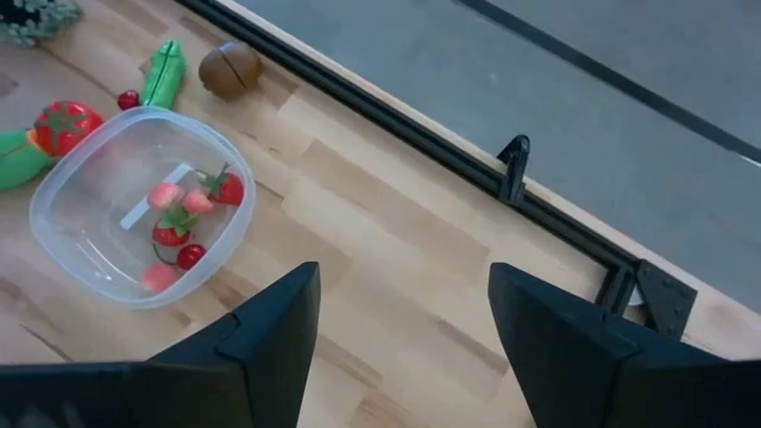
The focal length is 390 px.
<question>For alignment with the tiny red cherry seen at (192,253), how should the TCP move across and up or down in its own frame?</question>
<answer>left 7.2 in, down 4.1 in</answer>
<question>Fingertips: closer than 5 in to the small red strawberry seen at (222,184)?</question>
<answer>no</answer>
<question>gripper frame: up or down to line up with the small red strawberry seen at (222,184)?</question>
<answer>down</answer>
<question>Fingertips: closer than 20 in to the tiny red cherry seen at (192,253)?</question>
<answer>yes</answer>
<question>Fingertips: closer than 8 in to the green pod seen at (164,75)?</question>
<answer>no</answer>
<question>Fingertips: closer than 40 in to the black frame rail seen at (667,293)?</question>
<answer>yes</answer>
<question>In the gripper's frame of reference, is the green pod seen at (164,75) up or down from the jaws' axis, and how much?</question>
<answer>up 2.0 in</answer>
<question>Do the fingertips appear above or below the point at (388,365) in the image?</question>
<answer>above</answer>
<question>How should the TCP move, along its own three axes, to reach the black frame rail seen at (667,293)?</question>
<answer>right 10.6 in, down 5.8 in, forward 8.9 in</answer>
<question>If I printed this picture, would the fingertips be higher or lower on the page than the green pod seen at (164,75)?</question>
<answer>lower</answer>
